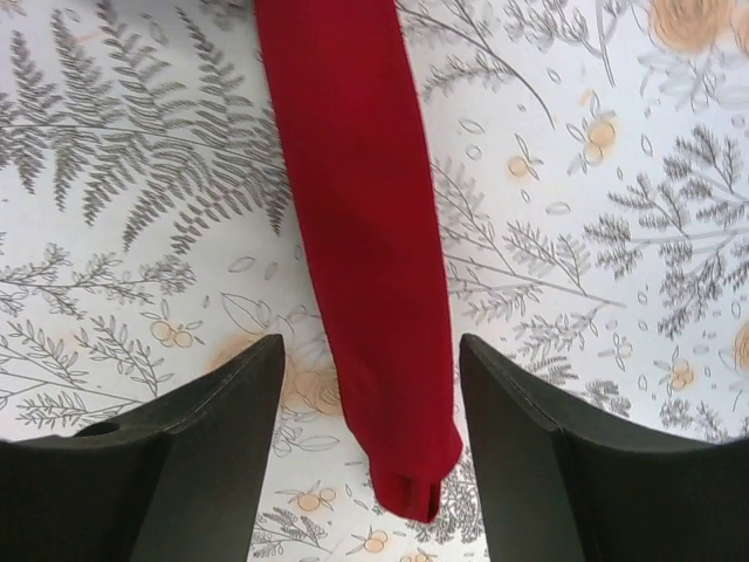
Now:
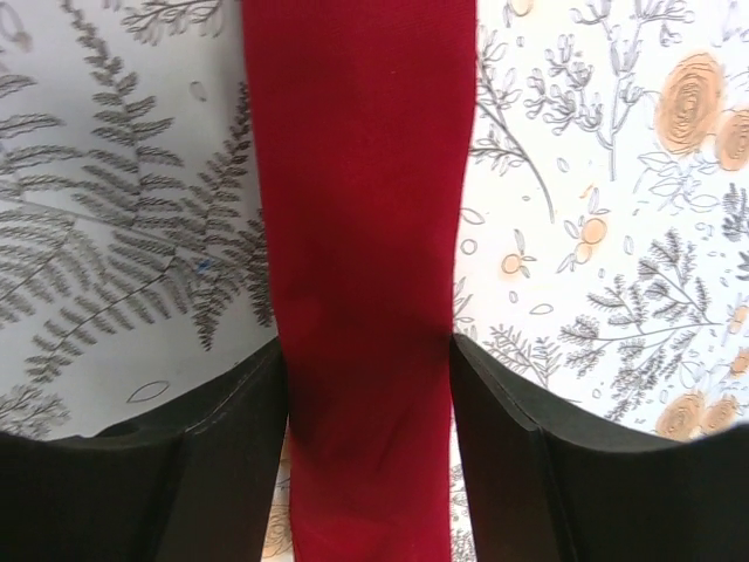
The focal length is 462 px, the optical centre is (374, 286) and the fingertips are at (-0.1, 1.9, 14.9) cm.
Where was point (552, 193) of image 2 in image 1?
[548, 101]
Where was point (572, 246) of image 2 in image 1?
[580, 148]
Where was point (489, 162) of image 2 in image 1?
[480, 80]
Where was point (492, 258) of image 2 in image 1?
[497, 162]
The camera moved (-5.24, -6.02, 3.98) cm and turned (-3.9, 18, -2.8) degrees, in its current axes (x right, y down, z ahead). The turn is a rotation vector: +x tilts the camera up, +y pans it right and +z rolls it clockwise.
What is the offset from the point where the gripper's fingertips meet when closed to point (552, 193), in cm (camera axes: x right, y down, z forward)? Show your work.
Match in image 1: (548, 101)
Lens distortion: small
With the camera's turn undone = (548, 101) rotated by (3.9, -18, 2.8) degrees = (407, 82)
Parallax in x = 407 - 552 = -145 px
Pixels from centre = 407 - 374 = 33 px
Depth = (focal length × move right - pixels from centre × move ahead) / parallax = (462 × (-5.24) - 33 × 3.98) / (-145) = (-2420.88 - 131.34) / (-145) = -2552.22 / (-145) = 17.6 cm
Right of the camera = (x - centre x) × depth / focal length = (552 - 374) × 17.6 / 462 = 6.8 cm
Down from the camera = (y - centre y) × depth / focal length = (193 - 286) × 17.6 / 462 = -3.5 cm
From the fingertips = (right, down, depth) - fingertips = (6.8, -3.5, 17.6) - (-0.1, 1.9, 14.9) = (6.9, -5.4, 2.7) cm
Between the fingers? no
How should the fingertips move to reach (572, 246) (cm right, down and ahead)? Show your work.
Match in image 1: (580, 148)
Lens distortion: small
With the camera's turn undone = (580, 148) rotated by (3.9, -18, 2.8) degrees = (432, 132)
Parallax in x = 432 - 572 = -140 px
Pixels from centre = 432 - 374 = 58 px
Depth = (focal length × move right - pixels from centre × move ahead) / parallax = (462 × (-5.24) - 58 × 3.98) / (-140) = (-2420.88 - 230.84) / (-140) = -2651.72 / (-140) = 18.9 cm
Right of the camera = (x - centre x) × depth / focal length = (572 - 374) × 18.9 / 462 = 8.1 cm
Down from the camera = (y - centre y) × depth / focal length = (246 - 286) × 18.9 / 462 = -1.6 cm
From the fingertips = (right, down, depth) - fingertips = (8.1, -1.6, 18.9) - (-0.1, 1.9, 14.9) = (8.2, -3.5, 4.0) cm
Between the fingers? no
